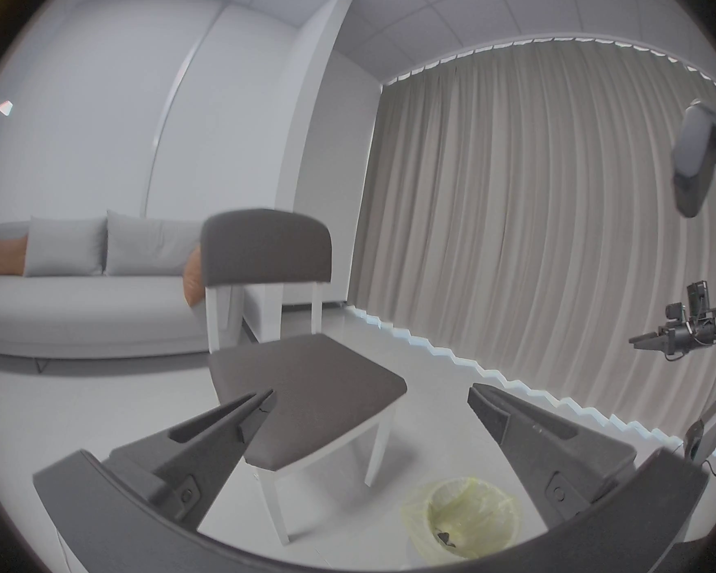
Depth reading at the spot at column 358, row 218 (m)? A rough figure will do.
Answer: 2.4 meters
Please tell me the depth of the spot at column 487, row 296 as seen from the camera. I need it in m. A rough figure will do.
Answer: 1.4 meters
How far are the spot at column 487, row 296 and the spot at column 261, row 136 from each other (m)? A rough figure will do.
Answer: 2.1 meters
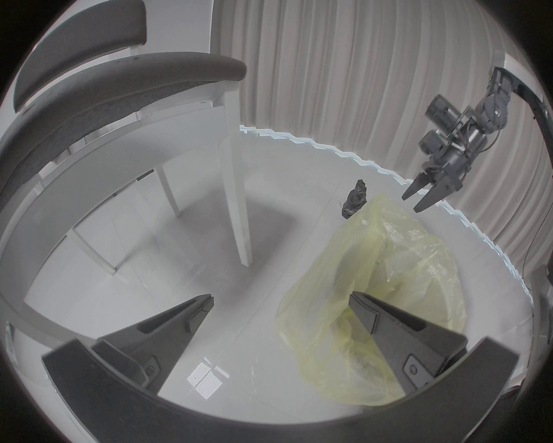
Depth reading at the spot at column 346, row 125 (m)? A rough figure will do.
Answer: 1.0 meters
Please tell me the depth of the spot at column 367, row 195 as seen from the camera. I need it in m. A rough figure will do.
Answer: 0.8 meters
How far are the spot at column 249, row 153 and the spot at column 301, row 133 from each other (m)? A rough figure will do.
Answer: 0.6 meters
